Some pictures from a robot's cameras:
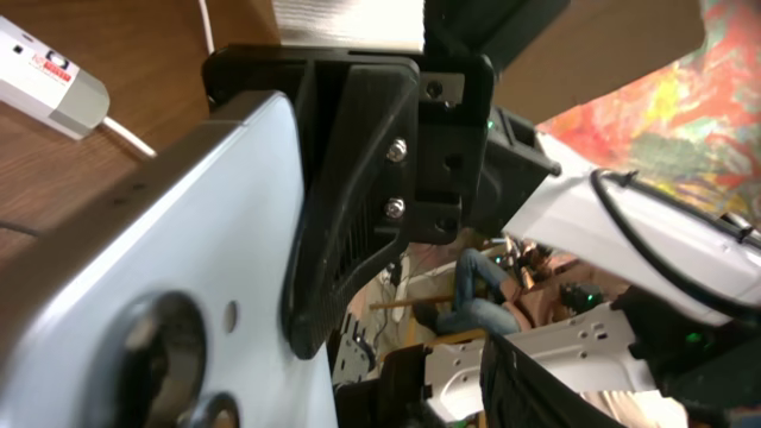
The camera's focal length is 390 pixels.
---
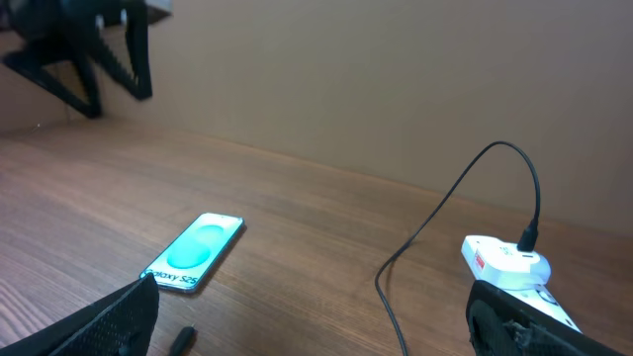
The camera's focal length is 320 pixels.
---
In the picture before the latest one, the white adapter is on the left.
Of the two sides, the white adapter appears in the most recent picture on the right.
